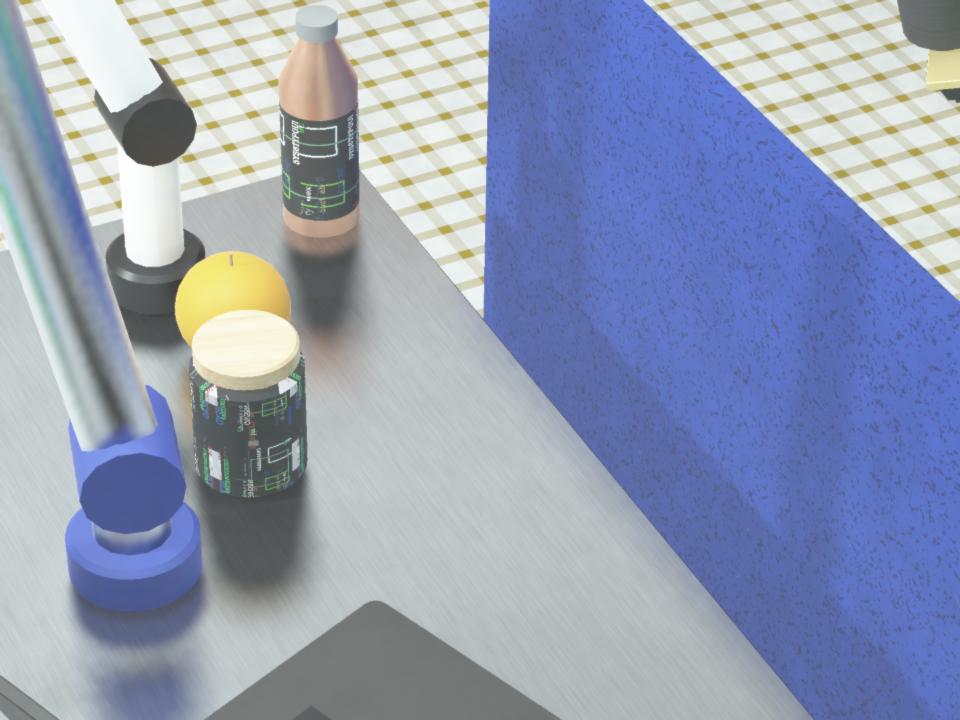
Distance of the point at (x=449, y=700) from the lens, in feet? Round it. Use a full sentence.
The camera sees the point at (x=449, y=700) at a depth of 6 feet.
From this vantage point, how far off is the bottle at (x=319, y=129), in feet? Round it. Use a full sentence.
The estimated depth of the bottle at (x=319, y=129) from the camera is 7 feet.
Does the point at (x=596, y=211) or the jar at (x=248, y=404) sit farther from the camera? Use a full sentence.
Of the point at (x=596, y=211) and the jar at (x=248, y=404), the camera is farther from the point at (x=596, y=211).
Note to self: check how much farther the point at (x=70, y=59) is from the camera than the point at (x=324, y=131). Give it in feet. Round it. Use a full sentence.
The front-to-back separation from the point at (x=324, y=131) back to the point at (x=70, y=59) is 6 feet.
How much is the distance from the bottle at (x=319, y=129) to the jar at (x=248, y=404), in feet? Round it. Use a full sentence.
The straight-line distance between the bottle at (x=319, y=129) and the jar at (x=248, y=404) is 1 foot.
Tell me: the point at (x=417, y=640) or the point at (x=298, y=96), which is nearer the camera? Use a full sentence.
Between the point at (x=417, y=640) and the point at (x=298, y=96), the one closer to the camera is the point at (x=417, y=640).
